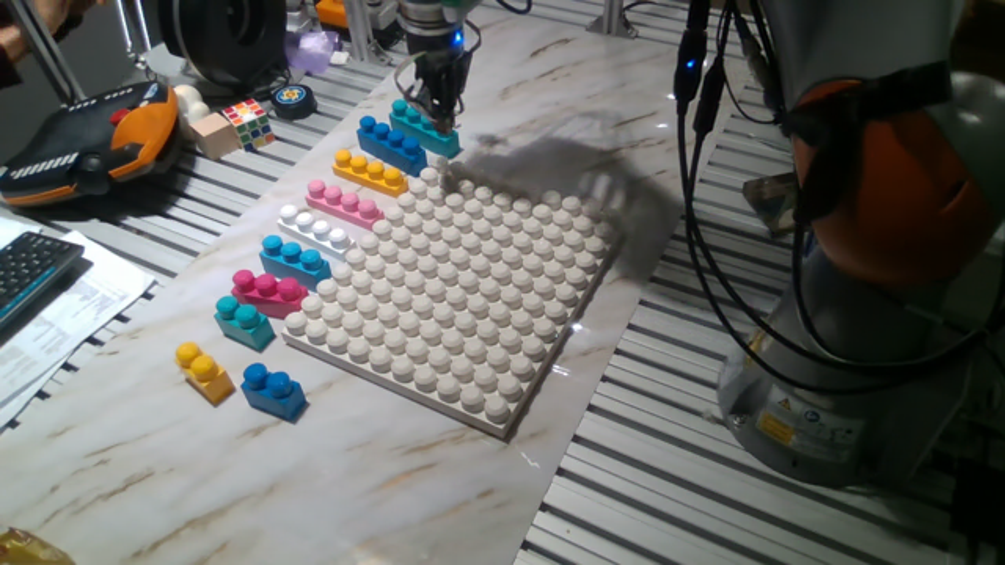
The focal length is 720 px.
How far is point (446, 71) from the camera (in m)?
0.97
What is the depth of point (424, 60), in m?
0.93
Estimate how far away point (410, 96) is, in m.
0.95
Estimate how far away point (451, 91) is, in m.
1.01
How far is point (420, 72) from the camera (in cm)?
95.0
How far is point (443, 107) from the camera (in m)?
1.00
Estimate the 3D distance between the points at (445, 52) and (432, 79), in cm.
4.8
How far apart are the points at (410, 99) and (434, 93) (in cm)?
5.0
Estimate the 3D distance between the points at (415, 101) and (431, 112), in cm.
3.5
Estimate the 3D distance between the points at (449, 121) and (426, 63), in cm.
13.3
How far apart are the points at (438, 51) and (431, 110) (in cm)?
9.1
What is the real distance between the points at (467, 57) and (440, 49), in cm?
10.1
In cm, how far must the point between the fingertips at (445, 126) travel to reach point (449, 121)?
1.0
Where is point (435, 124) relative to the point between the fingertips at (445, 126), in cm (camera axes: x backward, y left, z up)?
2.0, 1.2, -0.2
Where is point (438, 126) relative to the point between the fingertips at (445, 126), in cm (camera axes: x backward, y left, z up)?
2.2, 0.7, -0.5
